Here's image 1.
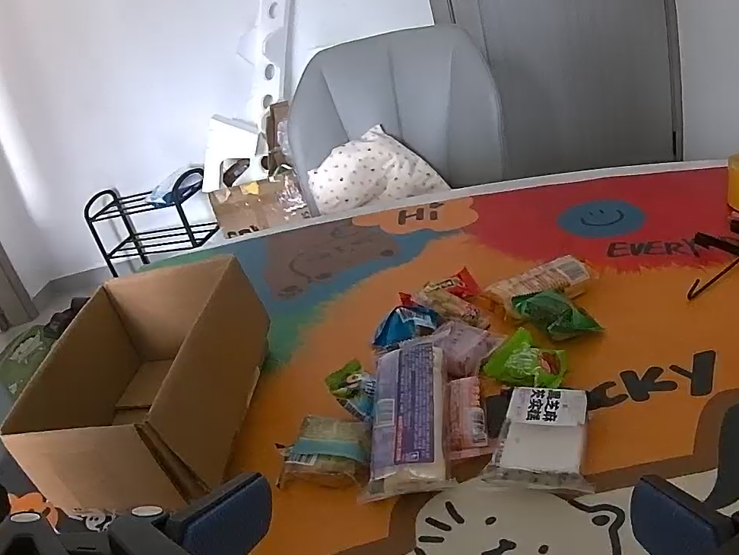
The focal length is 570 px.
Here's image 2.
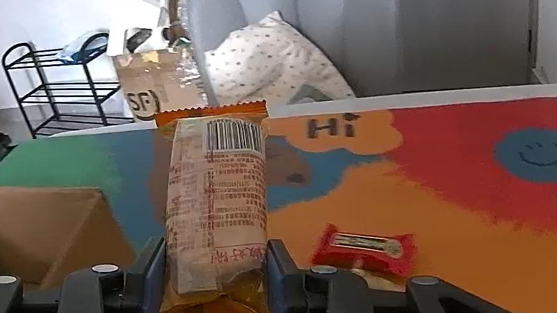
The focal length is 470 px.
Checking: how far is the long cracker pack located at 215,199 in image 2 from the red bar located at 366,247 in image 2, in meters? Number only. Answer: 0.210
